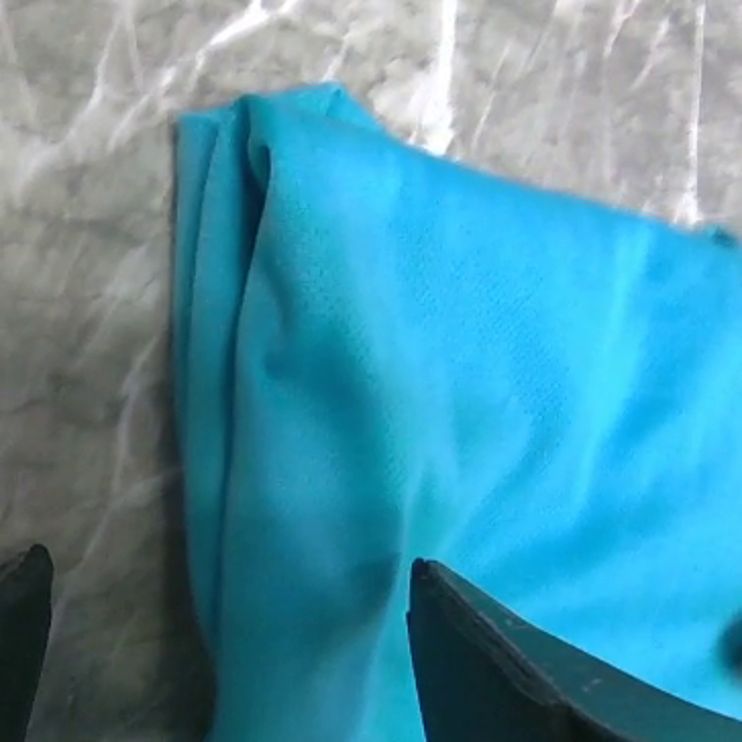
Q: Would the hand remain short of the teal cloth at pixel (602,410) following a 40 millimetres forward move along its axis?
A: yes
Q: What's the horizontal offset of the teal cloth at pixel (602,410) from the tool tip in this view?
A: Around 8.9 centimetres to the right.
